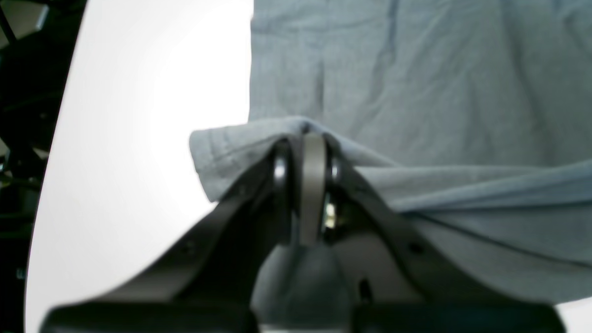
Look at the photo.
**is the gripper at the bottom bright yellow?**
no, it's black/dark

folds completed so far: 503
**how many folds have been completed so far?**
503 folds have been completed so far.

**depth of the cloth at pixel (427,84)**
Roughly 7.6 in.

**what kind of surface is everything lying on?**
a plain white surface

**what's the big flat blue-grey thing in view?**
a piece of fabric, partly folded

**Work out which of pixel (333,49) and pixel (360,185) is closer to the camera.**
Pixel (360,185).

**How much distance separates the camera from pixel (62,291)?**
Roughly 8.4 in.

